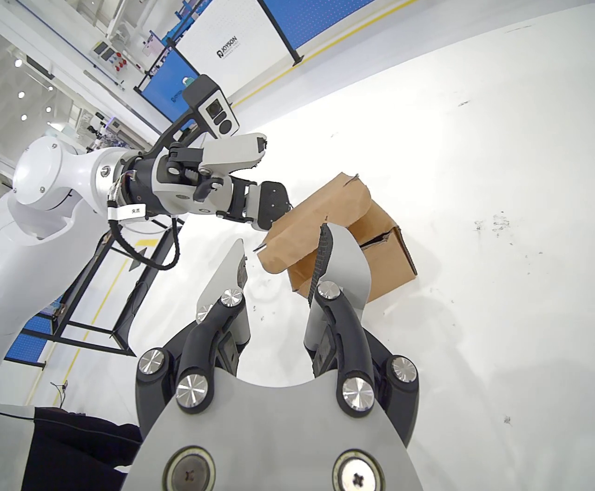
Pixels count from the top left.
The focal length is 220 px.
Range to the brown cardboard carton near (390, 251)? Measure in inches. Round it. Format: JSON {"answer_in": 6}
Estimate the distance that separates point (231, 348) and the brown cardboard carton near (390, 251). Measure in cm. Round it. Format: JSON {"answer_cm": 13}
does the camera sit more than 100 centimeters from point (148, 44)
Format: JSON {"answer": true}
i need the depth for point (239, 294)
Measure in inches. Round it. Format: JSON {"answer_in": 4}
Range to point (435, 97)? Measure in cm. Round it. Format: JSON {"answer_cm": 27}
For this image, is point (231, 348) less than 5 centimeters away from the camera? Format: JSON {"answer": false}
